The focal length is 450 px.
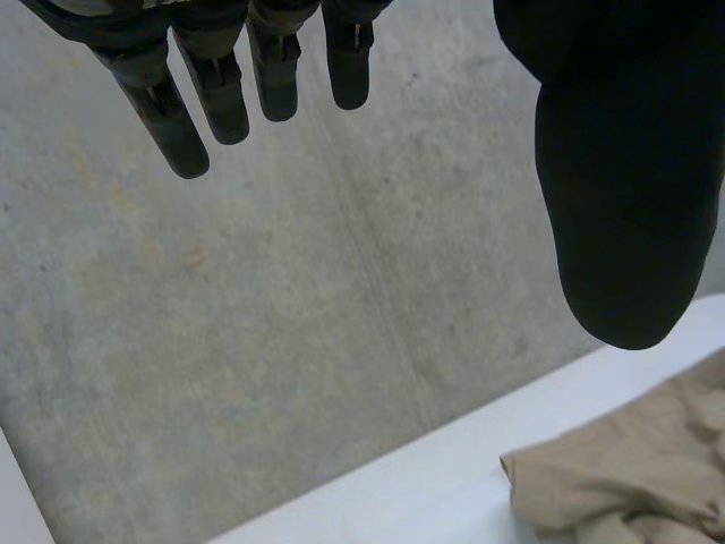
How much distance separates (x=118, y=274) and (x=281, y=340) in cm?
25.5

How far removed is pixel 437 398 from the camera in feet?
2.488

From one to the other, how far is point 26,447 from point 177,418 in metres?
0.201

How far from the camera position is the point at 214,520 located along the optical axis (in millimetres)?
678

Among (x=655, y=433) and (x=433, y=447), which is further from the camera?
(x=433, y=447)

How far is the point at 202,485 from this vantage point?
26.49 inches

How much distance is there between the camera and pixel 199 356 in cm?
66.8

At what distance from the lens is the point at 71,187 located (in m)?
0.620

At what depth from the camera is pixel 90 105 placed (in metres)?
0.620

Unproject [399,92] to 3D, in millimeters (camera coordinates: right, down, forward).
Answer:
(59, -302, 729)

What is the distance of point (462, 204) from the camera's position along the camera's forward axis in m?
0.761

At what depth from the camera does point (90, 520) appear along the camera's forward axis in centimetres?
64.0

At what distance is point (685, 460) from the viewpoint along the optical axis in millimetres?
465

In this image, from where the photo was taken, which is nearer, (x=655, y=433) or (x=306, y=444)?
(x=655, y=433)

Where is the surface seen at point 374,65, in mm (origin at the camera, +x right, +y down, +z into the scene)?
(18, -342, 718)

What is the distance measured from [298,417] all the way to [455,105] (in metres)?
0.578

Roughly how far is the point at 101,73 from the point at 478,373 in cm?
74.5

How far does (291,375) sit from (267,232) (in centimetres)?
22.7

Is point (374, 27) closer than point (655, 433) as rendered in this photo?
No

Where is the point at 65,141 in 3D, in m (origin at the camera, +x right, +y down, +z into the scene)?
(-0.416, -0.188, 0.615)

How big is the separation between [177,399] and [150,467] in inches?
4.22
